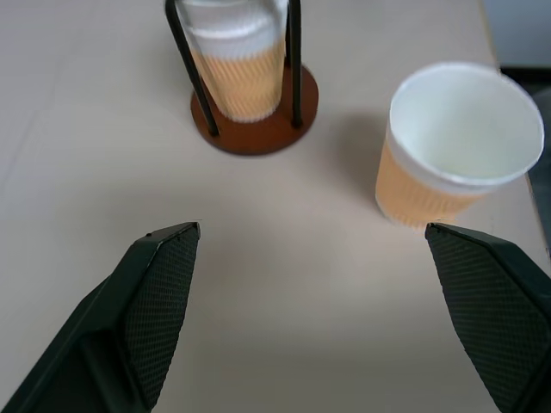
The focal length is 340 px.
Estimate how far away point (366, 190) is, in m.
0.244
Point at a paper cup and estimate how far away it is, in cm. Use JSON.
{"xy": [488, 138], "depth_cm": 19.2}
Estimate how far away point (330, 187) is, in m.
0.247
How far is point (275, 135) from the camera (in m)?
0.256
